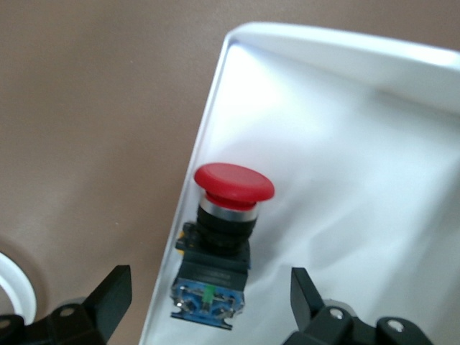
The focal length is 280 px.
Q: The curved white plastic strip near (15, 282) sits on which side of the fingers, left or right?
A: left
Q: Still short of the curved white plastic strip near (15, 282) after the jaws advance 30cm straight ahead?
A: No
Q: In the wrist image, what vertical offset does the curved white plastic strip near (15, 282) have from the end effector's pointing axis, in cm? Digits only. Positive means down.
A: 9
